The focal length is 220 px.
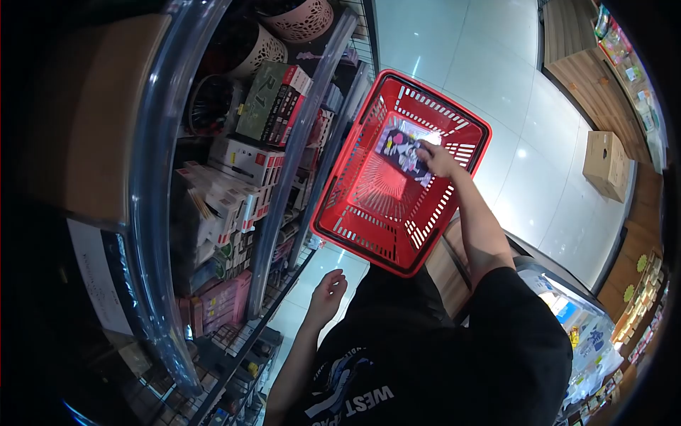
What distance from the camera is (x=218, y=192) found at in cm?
31.9

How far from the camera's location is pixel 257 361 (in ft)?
4.439

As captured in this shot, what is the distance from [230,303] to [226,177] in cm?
34.7

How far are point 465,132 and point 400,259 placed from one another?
0.437 metres

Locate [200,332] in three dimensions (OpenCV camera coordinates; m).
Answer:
(-0.370, 0.301, 0.419)

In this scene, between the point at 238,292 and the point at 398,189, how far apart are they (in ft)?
1.971

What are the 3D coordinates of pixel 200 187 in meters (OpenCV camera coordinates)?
(-0.237, -0.049, 0.306)

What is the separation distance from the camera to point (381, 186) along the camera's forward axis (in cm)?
75.9

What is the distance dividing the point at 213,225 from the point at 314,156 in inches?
18.23

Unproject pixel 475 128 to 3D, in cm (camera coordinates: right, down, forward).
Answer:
(39.7, -26.1, 52.5)

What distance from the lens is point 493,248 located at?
31.2cm

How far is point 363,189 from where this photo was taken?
77.4cm

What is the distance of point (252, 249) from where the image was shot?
506 mm

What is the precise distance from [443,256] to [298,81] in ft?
3.123

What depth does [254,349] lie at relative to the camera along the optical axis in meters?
1.309

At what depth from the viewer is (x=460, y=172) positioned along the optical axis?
1.427 feet

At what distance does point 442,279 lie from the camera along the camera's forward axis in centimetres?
83.9
